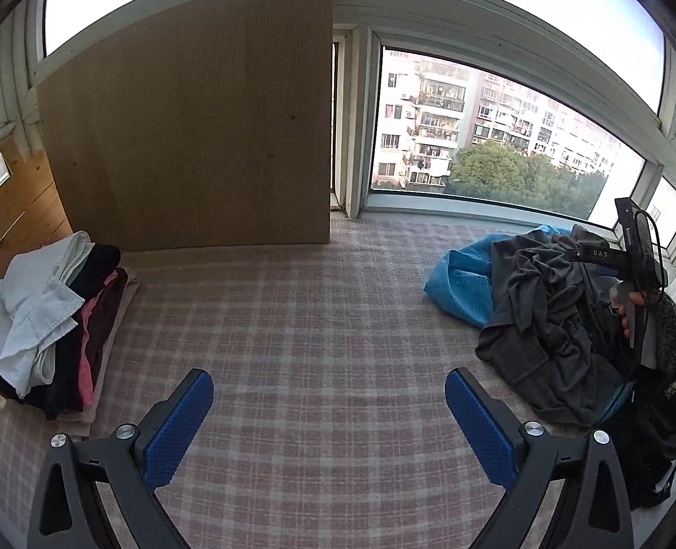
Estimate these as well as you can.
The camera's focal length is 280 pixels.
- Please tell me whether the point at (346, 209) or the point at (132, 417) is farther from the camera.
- the point at (346, 209)
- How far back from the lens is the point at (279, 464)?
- 230 millimetres
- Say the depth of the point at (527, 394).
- 270 millimetres
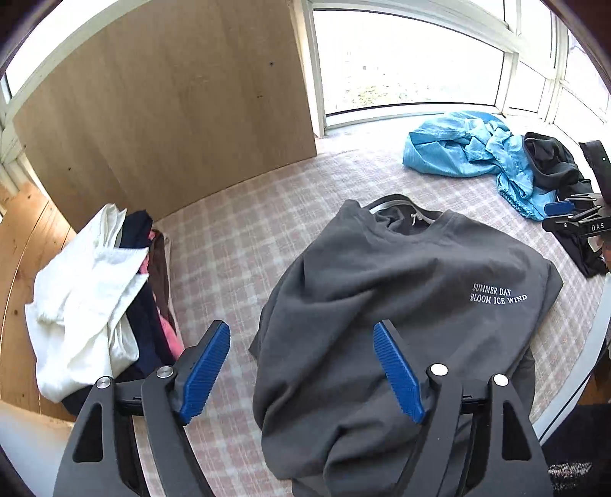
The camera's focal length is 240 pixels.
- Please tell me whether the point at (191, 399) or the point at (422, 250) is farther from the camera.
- the point at (422, 250)
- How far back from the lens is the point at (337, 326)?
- 187 millimetres
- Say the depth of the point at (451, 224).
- 247 millimetres
